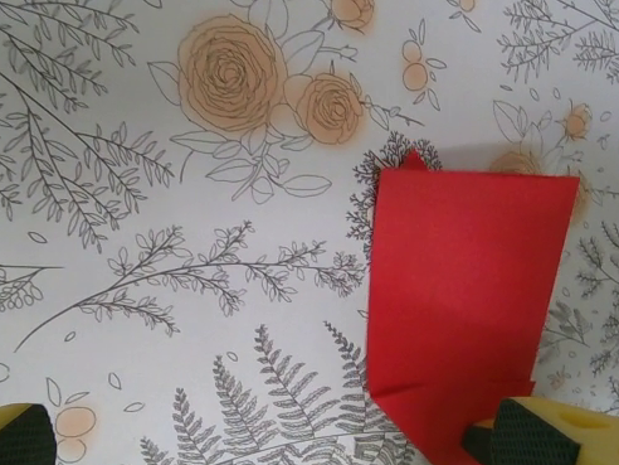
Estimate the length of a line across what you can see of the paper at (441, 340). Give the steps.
Real size ≈ 12.9 cm
Edges: (417, 447), (481, 172)
Size in pixels = √((481 − 417)² + (447 − 172)²) = 282 px
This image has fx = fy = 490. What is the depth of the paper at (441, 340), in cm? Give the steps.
Distance = focal length × real size ÷ size in pixels = 490 × 12.9 ÷ 282 = 22.4 cm
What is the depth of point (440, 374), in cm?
22.6
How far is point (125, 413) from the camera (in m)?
0.171
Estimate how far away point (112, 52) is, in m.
0.154
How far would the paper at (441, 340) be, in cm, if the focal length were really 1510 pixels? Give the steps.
Distance = focal length × real size ÷ size in pixels = 1510 × 12.9 ÷ 282 = 69.1 cm
